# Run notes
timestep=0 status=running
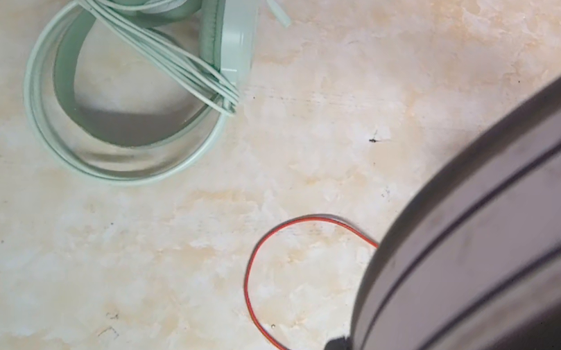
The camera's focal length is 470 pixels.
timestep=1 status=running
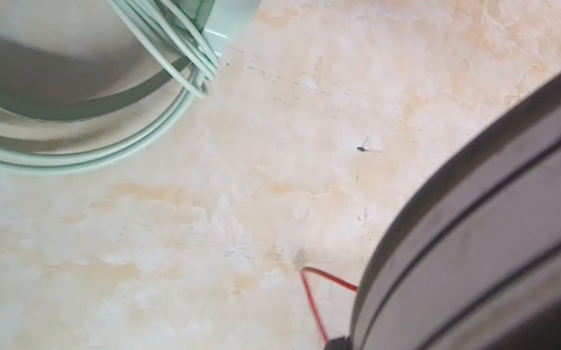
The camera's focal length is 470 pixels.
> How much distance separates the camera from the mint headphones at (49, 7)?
I'd say 31.4 cm.
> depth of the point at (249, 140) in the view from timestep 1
Maybe 37.8 cm.
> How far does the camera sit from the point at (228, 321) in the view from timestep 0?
The depth is 47.9 cm.
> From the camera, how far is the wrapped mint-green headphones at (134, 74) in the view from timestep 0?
It's about 49.0 cm away.
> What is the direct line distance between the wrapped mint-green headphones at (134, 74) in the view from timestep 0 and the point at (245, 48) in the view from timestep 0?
12.9 cm
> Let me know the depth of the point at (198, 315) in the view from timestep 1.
Looks like 37.6 cm.
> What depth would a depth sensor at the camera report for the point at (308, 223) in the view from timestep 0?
50.2 cm, roughly.
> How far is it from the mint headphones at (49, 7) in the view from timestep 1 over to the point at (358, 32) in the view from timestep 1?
About 23.7 cm apart.
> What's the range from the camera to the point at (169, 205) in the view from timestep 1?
The depth is 35.8 cm.
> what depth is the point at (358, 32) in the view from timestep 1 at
Around 40.9 cm.
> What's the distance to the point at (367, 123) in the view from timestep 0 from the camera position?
52.6 cm, roughly.
